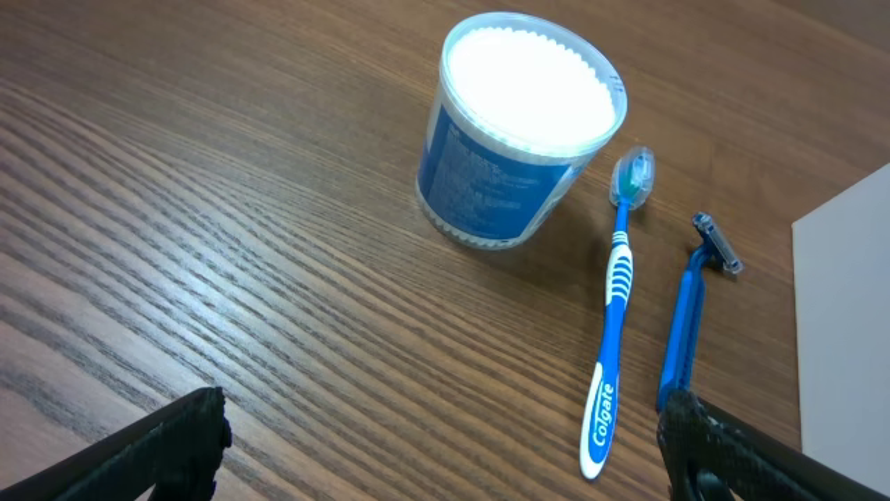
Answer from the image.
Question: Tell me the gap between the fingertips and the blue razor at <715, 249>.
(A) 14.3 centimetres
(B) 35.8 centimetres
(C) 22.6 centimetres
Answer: (C) 22.6 centimetres

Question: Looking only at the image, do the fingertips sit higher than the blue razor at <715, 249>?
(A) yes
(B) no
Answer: (B) no

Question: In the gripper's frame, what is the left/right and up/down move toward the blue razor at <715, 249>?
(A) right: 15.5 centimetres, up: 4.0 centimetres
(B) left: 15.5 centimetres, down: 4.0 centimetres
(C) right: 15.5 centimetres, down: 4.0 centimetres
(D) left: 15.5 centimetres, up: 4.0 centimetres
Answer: (C) right: 15.5 centimetres, down: 4.0 centimetres

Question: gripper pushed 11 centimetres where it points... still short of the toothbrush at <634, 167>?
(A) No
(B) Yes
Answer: (B) Yes

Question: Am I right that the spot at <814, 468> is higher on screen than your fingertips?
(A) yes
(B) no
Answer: (B) no

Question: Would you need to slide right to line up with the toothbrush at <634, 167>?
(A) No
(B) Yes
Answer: (B) Yes

